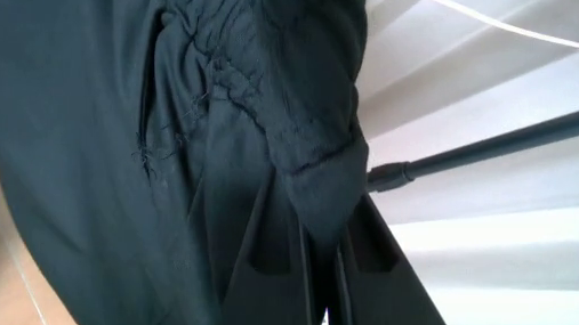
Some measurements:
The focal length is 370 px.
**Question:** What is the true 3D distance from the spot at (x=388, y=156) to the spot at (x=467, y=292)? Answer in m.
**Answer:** About 0.403 m

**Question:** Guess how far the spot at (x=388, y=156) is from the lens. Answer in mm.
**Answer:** About 974 mm

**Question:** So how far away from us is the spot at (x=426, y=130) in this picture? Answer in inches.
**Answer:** About 34.5 in

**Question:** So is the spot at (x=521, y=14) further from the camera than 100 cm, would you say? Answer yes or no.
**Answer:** No

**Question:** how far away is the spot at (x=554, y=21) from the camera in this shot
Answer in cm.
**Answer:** About 63.6 cm

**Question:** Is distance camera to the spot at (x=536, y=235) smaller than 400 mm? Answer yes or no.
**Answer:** No

